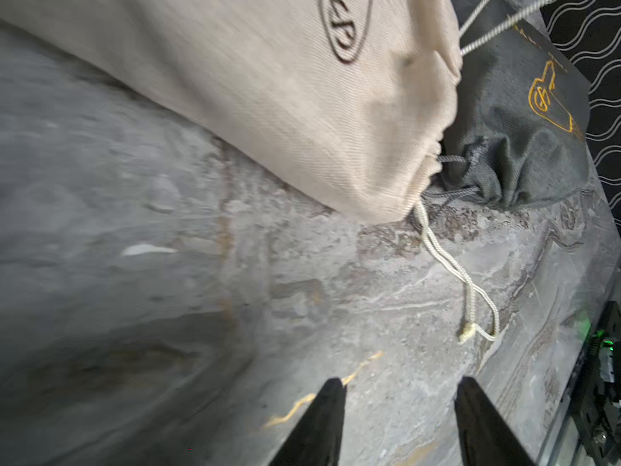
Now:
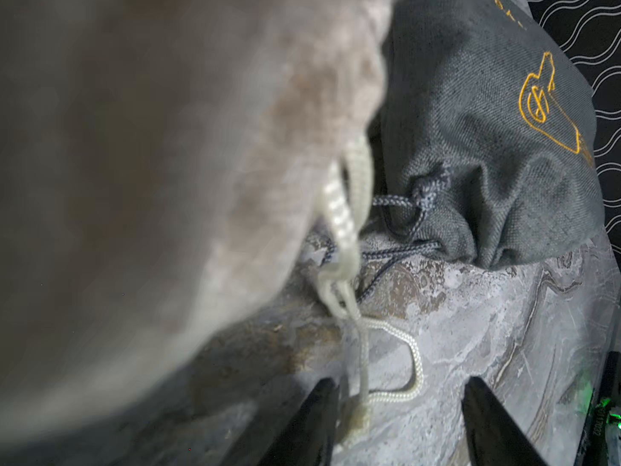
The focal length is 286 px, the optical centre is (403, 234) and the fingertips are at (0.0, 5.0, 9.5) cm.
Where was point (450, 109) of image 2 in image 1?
[486, 104]
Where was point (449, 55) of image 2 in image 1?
[485, 71]
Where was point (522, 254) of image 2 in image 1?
[531, 195]
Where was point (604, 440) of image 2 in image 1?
[598, 358]
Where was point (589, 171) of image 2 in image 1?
[578, 143]
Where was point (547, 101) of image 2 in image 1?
[548, 96]
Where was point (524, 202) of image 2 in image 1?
[532, 161]
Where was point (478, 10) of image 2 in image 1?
[503, 39]
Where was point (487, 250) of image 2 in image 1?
[509, 192]
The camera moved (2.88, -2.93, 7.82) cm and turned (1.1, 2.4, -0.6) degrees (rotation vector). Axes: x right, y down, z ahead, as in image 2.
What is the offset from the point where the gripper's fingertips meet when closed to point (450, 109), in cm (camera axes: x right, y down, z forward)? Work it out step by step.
Same point in image 1: (486, 104)
Lens distortion: small
Corrected for the turn = (486, 104) rotated by (-1.1, -2.4, 0.6) degrees = (474, 113)
Shift in x = 474 - 450 = 24 px
Pixels from centre = 474 - 403 = 71 px
Depth = (focal length · move right - pixels from centre · move ahead) / shift = (286 · 2.88 - 71 · 7.82) / 24 = (823.68 - 555.22) / 24 = 268.46 / 24 = 11.2 cm
Right of the camera ≈ 1.9 cm
Down from the camera ≈ -4.6 cm
Offset = (right, down, depth) - fingertips = (1.9, -4.6, 11.2) - (0.0, 5.0, 9.5) = (1.9, -9.6, 1.7) cm
Would closing now pinch that exact spot? no
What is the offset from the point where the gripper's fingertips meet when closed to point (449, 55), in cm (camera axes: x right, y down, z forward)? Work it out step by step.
Same point in image 1: (485, 71)
Lens distortion: small, but non-square pixels can throw off triangulation
Estimated depth ≈ 11.5 cm
Right of the camera ≈ 1.9 cm
Down from the camera ≈ -6.7 cm
Offset = (right, down, depth) - fingertips = (1.9, -6.7, 11.5) - (0.0, 5.0, 9.5) = (1.9, -11.7, 2.0) cm
Would closing now pinch that exact spot? no
